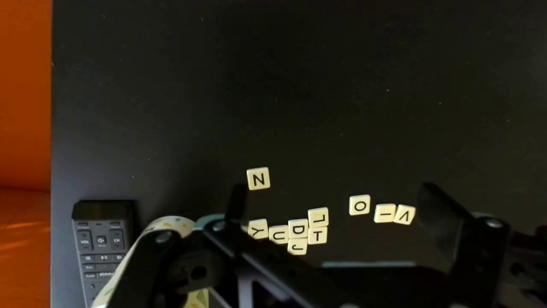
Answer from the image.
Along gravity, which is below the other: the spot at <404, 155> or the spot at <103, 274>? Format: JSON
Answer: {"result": "spot at <404, 155>"}
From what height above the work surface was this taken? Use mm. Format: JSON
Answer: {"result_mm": 251}
